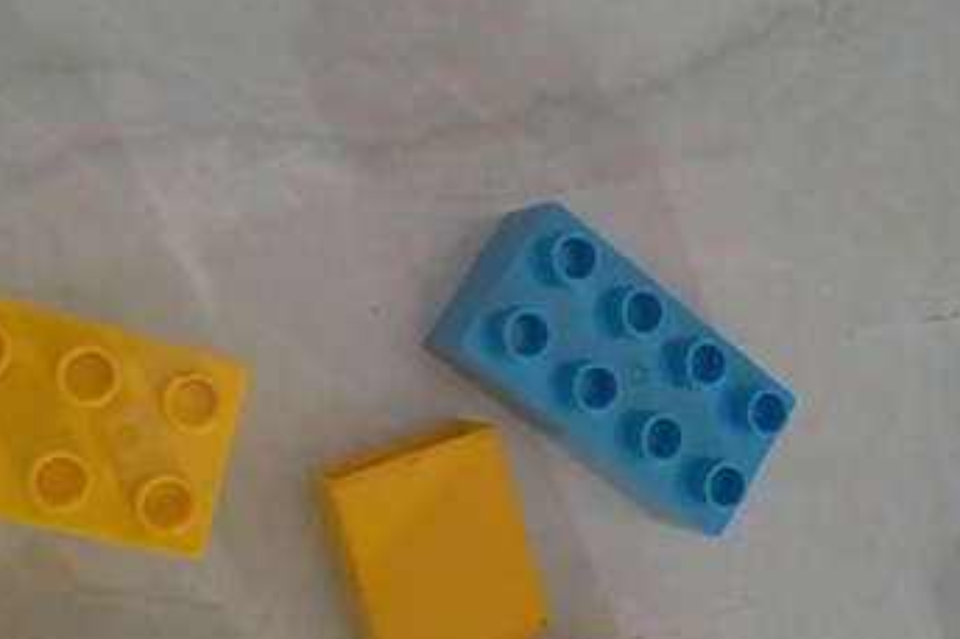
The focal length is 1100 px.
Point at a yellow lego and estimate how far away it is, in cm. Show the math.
Location: (71, 417)
Edge pixels: (41, 526), (91, 325)
Span in the image = sqrt((91 - 41)^2 + (526 - 325)^2) = 207 px
Real span ≈ 3.1 cm
Depth = focal length * real span / span in the image = 1100 * 3.1 / 207 = 16.5 cm
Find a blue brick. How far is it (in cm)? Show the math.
Location: (618, 369)
Edge pixels: (474, 261), (757, 470)
Span in the image = sqrt((757 - 474)^2 + (470 - 261)^2) = 352 px
Real span ≈ 6.6 cm
Depth = focal length * real span / span in the image = 1100 * 6.6 / 352 = 20.6 cm
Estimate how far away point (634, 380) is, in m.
0.197
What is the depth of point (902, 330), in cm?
24.1
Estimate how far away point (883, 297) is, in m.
0.239
